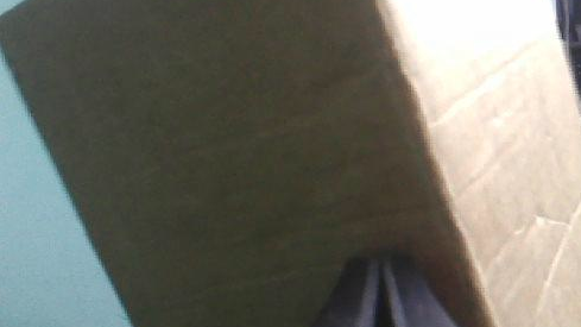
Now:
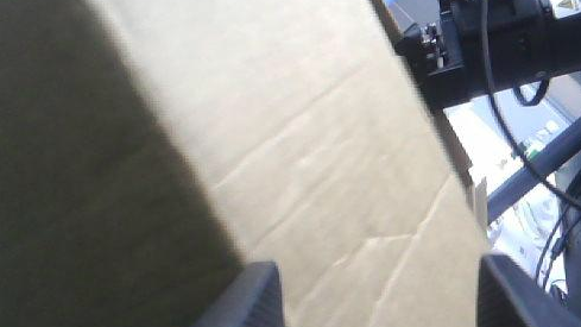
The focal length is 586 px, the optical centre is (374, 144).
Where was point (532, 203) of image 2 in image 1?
hidden
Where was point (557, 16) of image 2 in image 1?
out of view
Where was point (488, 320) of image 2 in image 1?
on the gripper
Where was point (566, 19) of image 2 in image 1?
out of view
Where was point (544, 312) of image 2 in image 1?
on the gripper
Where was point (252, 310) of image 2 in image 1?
on the gripper
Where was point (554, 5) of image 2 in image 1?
out of view
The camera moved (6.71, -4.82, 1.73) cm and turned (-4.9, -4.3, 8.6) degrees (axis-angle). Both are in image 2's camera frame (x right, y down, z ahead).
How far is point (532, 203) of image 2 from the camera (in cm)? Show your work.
In image 1: hidden, so can't triangulate
Depth ≈ 133.9 cm
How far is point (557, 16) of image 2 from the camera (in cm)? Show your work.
In image 1: out of view, so can't triangulate
Depth ≈ 37.8 cm
